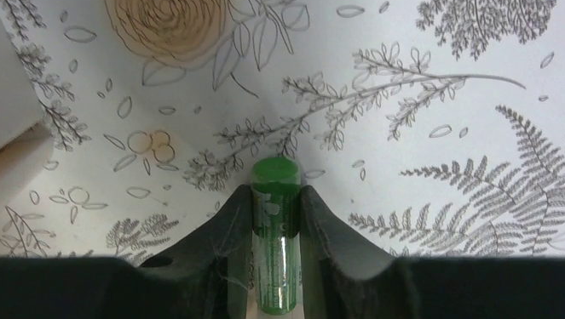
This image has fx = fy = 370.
What distance separates the point at x=446, y=38 from the camera, in cm? Reply in plain English. The depth is 12.6 centimetres.
Say which is more distant from the camera: the point at x=141, y=6 or the point at x=459, y=104. Reply in plain English. The point at x=459, y=104 is further away.
If I'm looking through this camera, how far away is the point at x=323, y=188, in cm? Reply in plain English. It's roughly 15.2 centimetres from the lens.
Range to the point at x=412, y=99, in cm? Reply in plain English. Around 13.6 centimetres.
What is the distance between the camera and the point at x=391, y=173, in cm? Reply in plain English. That's 15.1 centimetres.
how far the point at x=84, y=279 from the point at x=141, y=6
(Unit: cm) Reply in plain English. About 10.6 centimetres.
Distance of the point at x=84, y=279 from the lens, in cm? Reply in plain English. It's roughly 3.2 centimetres from the lens.
